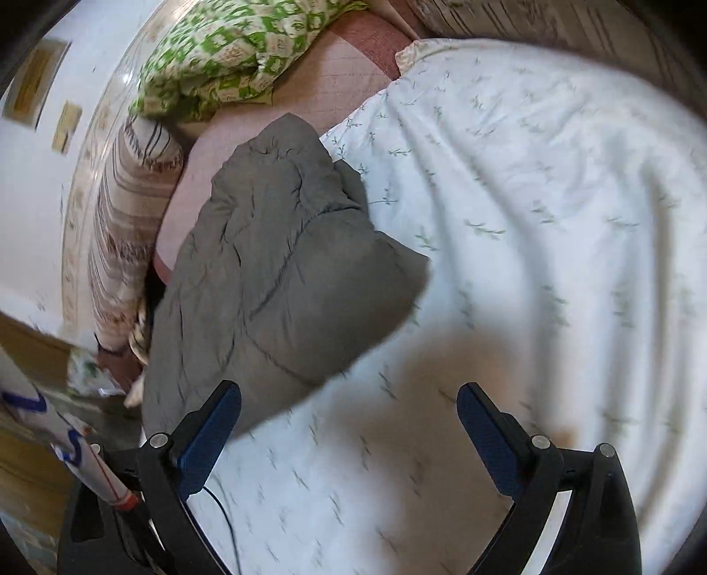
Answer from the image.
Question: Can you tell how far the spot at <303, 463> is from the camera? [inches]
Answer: 8.1 inches.

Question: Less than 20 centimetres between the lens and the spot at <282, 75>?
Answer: No.

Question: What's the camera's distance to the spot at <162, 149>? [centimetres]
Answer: 38.1 centimetres.

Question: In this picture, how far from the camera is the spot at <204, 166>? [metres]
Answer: 0.431 metres.

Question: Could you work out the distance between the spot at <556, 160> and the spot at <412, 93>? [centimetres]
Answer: 23.3 centimetres.

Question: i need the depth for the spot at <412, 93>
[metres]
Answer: 0.268 metres.

